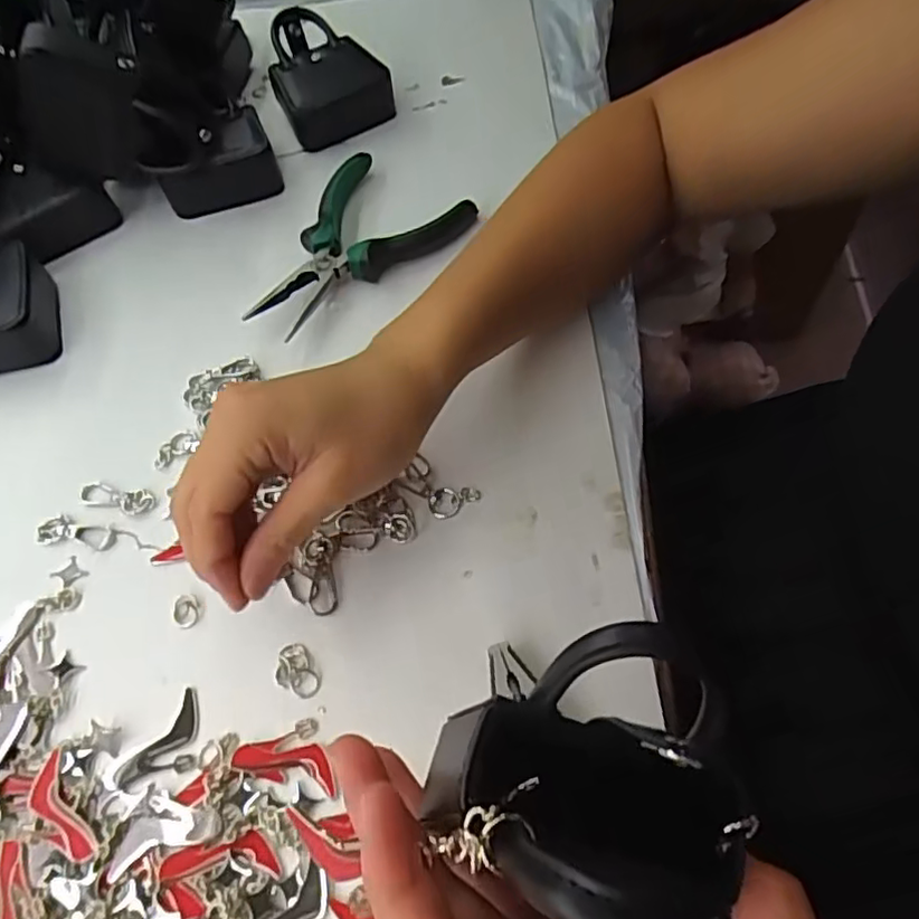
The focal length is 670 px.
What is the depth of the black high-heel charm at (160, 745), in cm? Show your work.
Opposite edges: (197, 695), (115, 788)
Actual size parallel to the image plane ≈ 5.4 cm
Apparent size = √((197 - 115)² + (788 - 695)²) = 124 px
Depth = focal length × actual size / apparent size = 670 × 5.4 / 124 = 29.2 cm
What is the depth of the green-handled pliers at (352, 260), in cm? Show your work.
Opposite edges: (242, 319), (477, 207)
Actual size parallel to the image plane ≈ 16.3 cm
Apparent size = √((477 - 242)² + (319 - 207)²) = 260 px
Depth = focal length × actual size / apparent size = 670 × 16.3 / 260 = 42.0 cm
